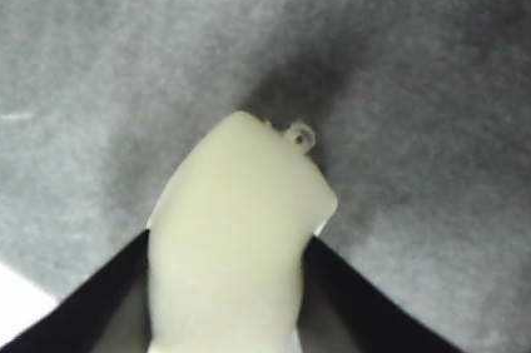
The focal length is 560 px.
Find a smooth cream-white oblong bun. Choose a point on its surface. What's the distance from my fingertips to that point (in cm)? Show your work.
Where the fingertips would meet: pixel (226, 247), depth ≈ 12.3 cm
Smooth cream-white oblong bun: pixel (241, 208), depth ≈ 10.2 cm
Forward = object depth − fingertip depth = 10.2 − 12.3 = -2.1 cm
Right of the fingertips ≈ 0.3 cm
Down from the fingertips ≈ -1.2 cm
Total distance = √(forward² + right² + down²) = √((-2.1)² + 0.3² + (-1.2)²) = 2.4 cm
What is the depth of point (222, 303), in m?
0.099
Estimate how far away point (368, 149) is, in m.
0.129
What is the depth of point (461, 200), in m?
0.128
